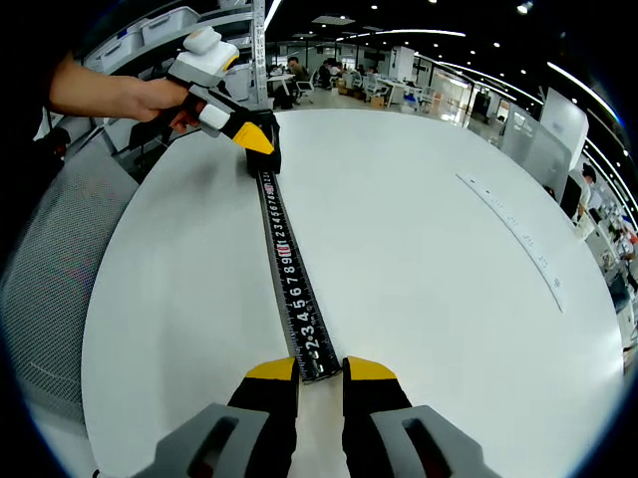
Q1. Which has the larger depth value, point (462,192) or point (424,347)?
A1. point (462,192)

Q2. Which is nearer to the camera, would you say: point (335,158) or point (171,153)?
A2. point (335,158)

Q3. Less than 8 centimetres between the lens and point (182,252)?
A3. No.

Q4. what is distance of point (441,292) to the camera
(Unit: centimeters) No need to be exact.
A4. 16

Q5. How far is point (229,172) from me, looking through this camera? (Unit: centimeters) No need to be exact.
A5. 28

